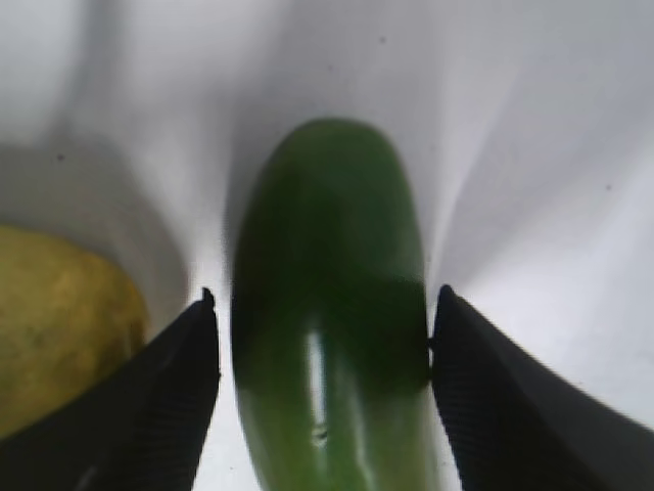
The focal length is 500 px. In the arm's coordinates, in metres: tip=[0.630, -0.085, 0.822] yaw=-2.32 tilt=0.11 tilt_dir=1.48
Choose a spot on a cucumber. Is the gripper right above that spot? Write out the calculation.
Cucumber: at (328, 255)
Going straight down, the gripper lands at: (324, 332)
Offset right in the picture: about 0.001 m
Offset up in the picture: about 0.023 m
Picture right, in the arm's axes = (cos(yaw), sin(yaw)) = (cos(-2.32), sin(-2.32)) = (-0.681, -0.732)
Picture up, in the arm's axes = (-sin(yaw), cos(yaw)) = (0.732, -0.681)
Move = offset right * picture right + offset up * picture up = 0.001 * (-0.681, -0.732) + 0.023 * (0.732, -0.681) = (0.016, -0.016) m
Goal = tip + move = (0.630, -0.085) + (0.016, -0.016) = (0.646, -0.101) m
Length of the move = sqrt(0.016^2 + (-0.016)^2) = 0.023 m
Lined up (within 0.02 m)? 0.023 >= 0.02, so no
